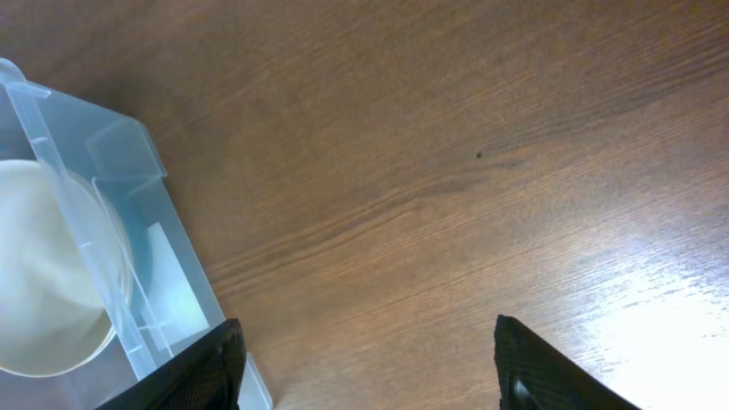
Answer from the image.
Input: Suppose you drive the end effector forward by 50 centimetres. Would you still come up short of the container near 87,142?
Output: no
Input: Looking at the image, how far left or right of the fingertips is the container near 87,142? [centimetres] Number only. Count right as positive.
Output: -22.8
